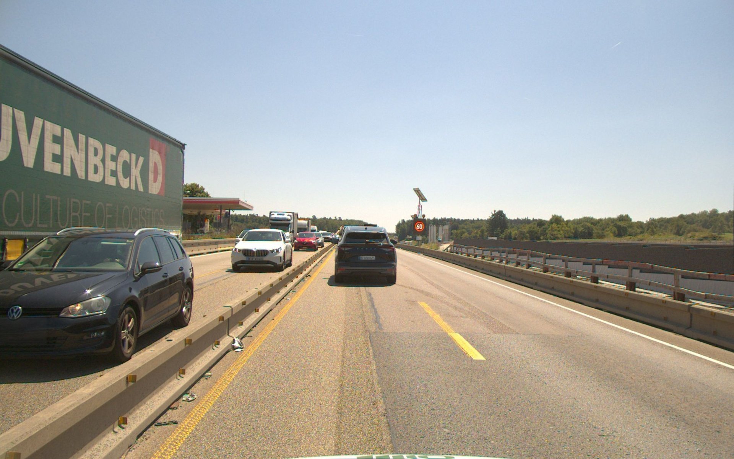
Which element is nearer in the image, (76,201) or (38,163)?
(38,163)

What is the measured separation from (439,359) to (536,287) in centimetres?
1161

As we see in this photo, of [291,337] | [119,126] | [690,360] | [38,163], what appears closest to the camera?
[690,360]

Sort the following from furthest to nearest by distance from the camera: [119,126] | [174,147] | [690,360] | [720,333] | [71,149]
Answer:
[174,147]
[119,126]
[71,149]
[720,333]
[690,360]

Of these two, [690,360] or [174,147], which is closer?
[690,360]

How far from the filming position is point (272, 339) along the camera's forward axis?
8.71 meters

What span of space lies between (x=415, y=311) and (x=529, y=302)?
3401 mm

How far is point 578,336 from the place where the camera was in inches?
367

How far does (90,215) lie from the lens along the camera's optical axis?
1241 cm

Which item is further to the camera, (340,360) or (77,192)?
(77,192)

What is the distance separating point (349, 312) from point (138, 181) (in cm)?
700

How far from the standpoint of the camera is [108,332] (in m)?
6.92

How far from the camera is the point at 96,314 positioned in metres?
6.90

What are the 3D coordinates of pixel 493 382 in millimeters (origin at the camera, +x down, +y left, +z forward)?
(1574, -1271, 6496)

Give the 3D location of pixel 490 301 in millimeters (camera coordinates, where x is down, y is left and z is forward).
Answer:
(1612, -2618, 13716)

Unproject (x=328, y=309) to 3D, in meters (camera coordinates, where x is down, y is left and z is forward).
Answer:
(1.55, 0.86, 12.09)

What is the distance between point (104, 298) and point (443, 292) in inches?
390

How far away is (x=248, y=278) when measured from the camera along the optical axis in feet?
63.6

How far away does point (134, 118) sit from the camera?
580 inches

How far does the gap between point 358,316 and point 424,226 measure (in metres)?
55.3

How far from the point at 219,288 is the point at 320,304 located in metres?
4.28

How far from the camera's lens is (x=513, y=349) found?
813cm

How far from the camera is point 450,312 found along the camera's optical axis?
11717 mm
